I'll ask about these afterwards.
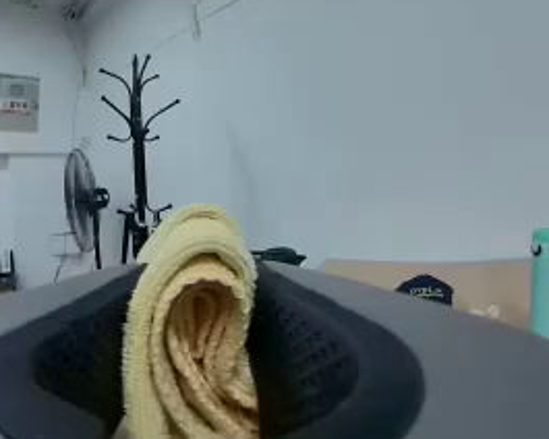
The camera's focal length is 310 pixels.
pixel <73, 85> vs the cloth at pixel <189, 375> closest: The cloth at pixel <189, 375>
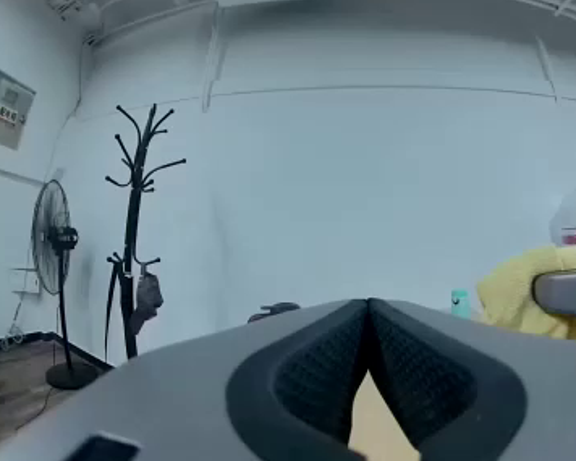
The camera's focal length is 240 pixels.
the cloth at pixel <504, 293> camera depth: 0.13 meters
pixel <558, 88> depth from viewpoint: 0.96 meters
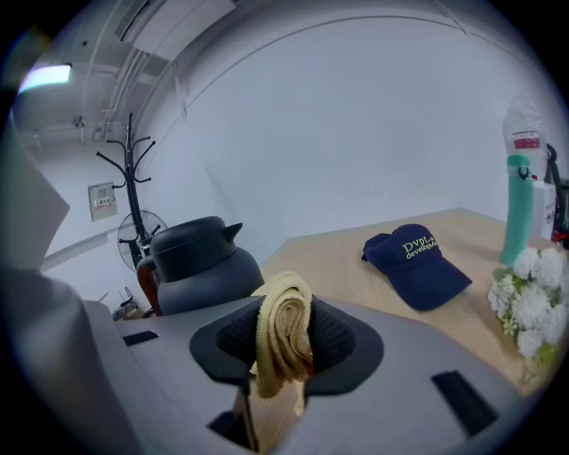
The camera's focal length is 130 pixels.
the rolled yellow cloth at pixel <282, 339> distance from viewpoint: 0.09 meters
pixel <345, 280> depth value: 0.30 meters
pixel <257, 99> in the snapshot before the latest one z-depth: 1.66 meters
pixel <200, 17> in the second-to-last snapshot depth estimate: 1.93 meters
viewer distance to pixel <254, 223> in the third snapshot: 0.92 meters
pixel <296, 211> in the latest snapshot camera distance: 0.79 meters
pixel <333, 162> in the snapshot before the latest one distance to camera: 1.48 meters
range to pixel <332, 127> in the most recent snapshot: 0.60 meters
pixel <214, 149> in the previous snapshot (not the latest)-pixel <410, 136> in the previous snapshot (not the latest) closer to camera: Pixel <410, 136> in the previous snapshot (not the latest)
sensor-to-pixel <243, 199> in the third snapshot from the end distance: 1.79 meters
